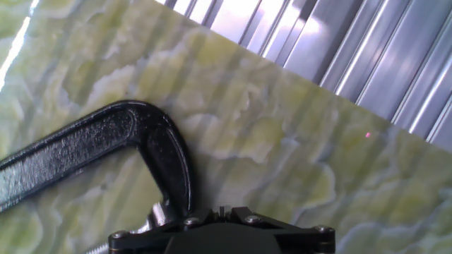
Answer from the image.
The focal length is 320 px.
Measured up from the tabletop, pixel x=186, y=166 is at 17 millimetres.
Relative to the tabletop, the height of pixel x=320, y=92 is 0 millimetres.
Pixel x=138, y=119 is 15 millimetres above the tabletop.
